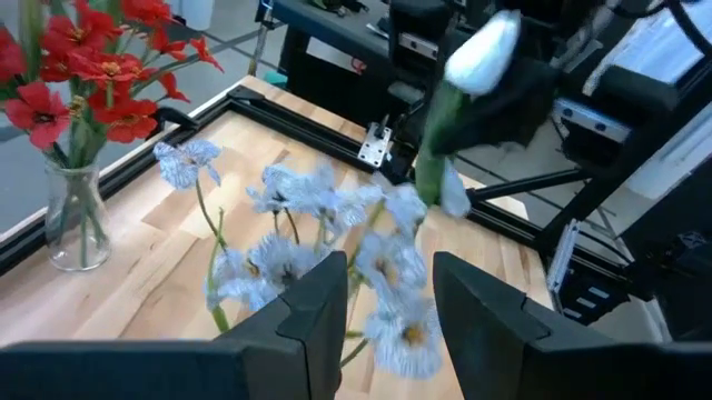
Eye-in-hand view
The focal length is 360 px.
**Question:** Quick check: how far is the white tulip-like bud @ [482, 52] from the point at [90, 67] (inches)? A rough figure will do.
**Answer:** 9 inches

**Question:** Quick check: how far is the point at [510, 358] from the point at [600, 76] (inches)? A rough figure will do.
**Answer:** 8 inches

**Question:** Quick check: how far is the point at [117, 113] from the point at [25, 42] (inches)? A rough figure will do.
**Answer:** 3 inches

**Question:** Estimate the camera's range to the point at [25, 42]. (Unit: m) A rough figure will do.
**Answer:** 0.25 metres

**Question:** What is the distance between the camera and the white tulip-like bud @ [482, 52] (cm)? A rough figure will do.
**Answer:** 20 centimetres

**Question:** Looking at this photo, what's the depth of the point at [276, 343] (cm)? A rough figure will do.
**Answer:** 6 centimetres

